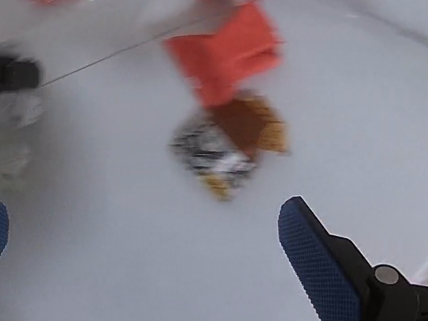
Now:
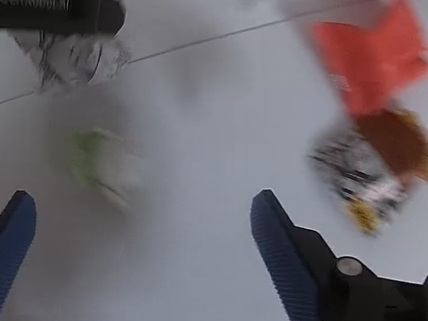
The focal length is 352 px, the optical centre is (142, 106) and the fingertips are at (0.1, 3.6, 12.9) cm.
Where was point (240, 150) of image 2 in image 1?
[115, 147]
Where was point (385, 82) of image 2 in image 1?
[227, 77]
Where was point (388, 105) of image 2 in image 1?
[236, 94]
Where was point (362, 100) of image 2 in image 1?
[213, 94]
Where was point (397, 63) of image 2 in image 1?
[238, 60]
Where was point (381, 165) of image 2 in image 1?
[226, 143]
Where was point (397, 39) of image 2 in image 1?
[240, 39]
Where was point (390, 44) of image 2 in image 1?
[232, 45]
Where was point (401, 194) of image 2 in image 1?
[248, 164]
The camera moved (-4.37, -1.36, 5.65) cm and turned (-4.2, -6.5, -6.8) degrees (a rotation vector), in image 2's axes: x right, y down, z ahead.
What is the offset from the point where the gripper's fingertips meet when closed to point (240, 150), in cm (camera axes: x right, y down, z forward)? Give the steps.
Same point in image 1: (115, 147)
Lens distortion: small
Corrected for the turn = (115, 147) rotated by (4.2, 6.5, 6.8) degrees = (152, 120)
Disparity in x = 152 - 240 = -88 px
Pixels from centre = 152 - 142 = 10 px
Depth = (focal length · move right - pixels from centre · move ahead) / disparity = (352 · (-4.37) - 10 · 5.65) / (-88) = (-1538.24 - 56.5) / (-88) = -1594.74 / (-88) = 18.1 cm
Right of the camera ≈ 5.2 cm
Down from the camera ≈ 2.4 cm
Offset = (right, down, depth) - fingertips = (5.2, 2.4, 18.1) - (0.1, 3.6, 12.9) = (5.1, -1.2, 5.2) cm
Would closing now pinch that exact spot? no
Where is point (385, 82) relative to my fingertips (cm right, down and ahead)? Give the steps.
Same point in image 1: (227, 77)
Lens distortion: too large to triangulate
Estimated depth ≈ 14.6 cm
Right of the camera ≈ 12.2 cm
Down from the camera ≈ -1.2 cm
Offset = (right, down, depth) - fingertips = (12.2, -1.2, 14.6) - (0.1, 3.6, 12.9) = (12.1, -4.8, 1.7) cm
Would closing now pinch that exact spot? no
